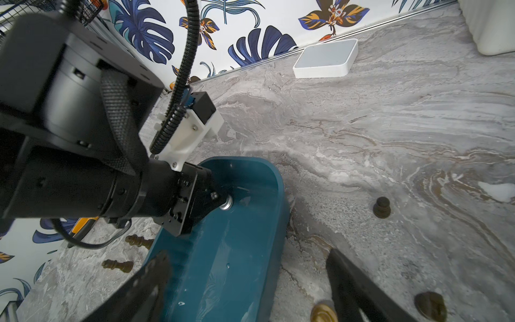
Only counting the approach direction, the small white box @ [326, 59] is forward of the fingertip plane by 12.7 inches.
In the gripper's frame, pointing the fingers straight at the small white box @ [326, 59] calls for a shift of 5.6 inches right and 3.6 inches up.
